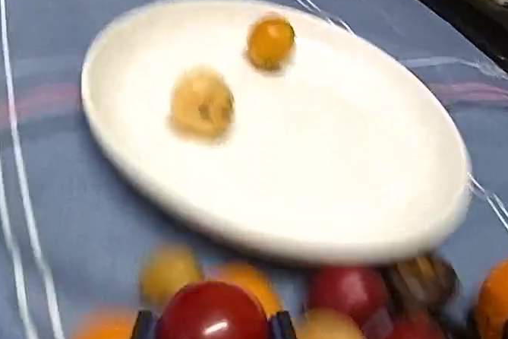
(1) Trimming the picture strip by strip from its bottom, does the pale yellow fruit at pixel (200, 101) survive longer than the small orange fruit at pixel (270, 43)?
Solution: No.
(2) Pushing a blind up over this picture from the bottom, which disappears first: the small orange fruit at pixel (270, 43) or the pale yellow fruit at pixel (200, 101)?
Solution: The pale yellow fruit.
